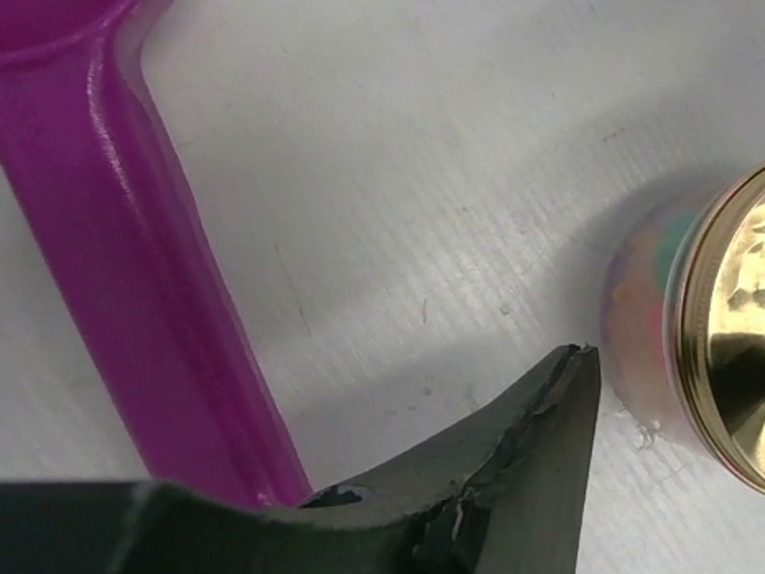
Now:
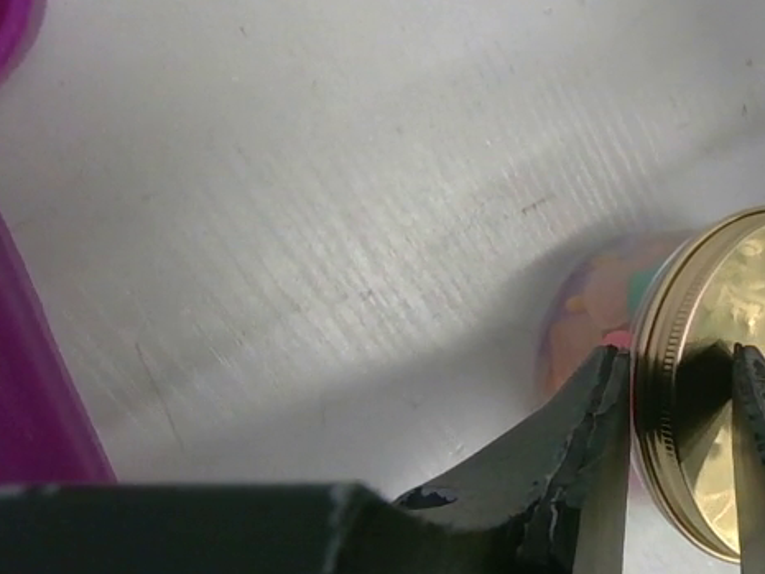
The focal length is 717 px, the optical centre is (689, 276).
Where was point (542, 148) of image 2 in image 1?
[621, 83]
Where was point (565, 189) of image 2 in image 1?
[643, 122]
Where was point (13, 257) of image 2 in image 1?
[182, 165]
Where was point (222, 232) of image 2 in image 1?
[342, 152]
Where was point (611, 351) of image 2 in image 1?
on the gripper
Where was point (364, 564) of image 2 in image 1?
on the gripper
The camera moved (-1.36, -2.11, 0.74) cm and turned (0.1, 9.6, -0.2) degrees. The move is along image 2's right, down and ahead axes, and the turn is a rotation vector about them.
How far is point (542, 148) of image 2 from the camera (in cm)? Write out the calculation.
Match in image 1: (621, 83)
Lens distortion: small
Without the rotation = (621, 83) rotated by (-0.1, -9.6, 0.2) degrees = (497, 78)
Disparity in y = 78 - 148 = -70 px
Pixels from centre = 78 - 276 = -198 px
Depth = (focal length * move down - pixels from centre * move ahead) / disparity = (717 * (-2.11) - (-198) * 0.74) / (-70) = (-1512.87 - (-146.52)) / (-70) = -1366.35 / (-70) = 19.5 cm
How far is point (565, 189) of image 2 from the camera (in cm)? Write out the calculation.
Match in image 1: (643, 122)
Lens distortion: small
Without the rotation = (643, 122) rotated by (-0.1, -9.6, 0.2) degrees = (520, 119)
Disparity in y = 119 - 189 = -70 px
Pixels from centre = 119 - 276 = -157 px
Depth = (focal length * move down - pixels from centre * move ahead) / disparity = (717 * (-2.11) - (-157) * 0.74) / (-70) = (-1512.87 - (-116.18)) / (-70) = -1396.69 / (-70) = 20.0 cm
